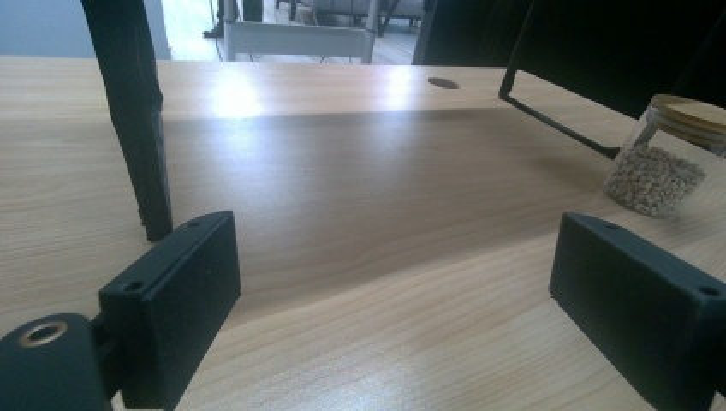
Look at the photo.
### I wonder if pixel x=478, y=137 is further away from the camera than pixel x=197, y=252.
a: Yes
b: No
a

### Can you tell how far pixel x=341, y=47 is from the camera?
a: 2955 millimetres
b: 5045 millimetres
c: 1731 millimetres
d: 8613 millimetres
c

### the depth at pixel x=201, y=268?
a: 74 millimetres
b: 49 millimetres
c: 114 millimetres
a

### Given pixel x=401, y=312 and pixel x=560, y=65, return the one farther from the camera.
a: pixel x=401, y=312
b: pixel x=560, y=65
b

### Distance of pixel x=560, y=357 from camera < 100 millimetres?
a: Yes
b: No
b

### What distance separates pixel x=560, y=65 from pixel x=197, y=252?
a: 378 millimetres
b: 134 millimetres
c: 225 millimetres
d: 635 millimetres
d

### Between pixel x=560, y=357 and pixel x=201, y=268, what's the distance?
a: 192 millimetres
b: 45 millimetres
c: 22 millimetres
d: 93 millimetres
a

